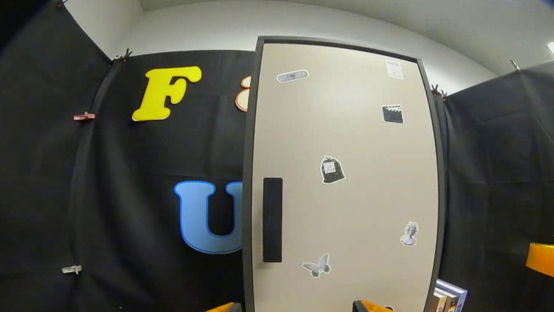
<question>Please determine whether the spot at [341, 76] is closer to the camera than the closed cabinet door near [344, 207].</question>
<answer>No</answer>
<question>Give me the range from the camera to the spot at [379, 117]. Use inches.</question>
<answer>Estimated at 16.4 inches.</answer>
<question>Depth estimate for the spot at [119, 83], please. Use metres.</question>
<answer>Its depth is about 0.895 metres.</answer>
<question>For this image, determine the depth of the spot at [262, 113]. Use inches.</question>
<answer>Its depth is about 16.7 inches.</answer>
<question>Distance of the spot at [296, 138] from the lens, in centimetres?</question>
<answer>Somewhere near 41.0 centimetres.</answer>
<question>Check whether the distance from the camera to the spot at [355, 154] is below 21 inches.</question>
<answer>Yes</answer>
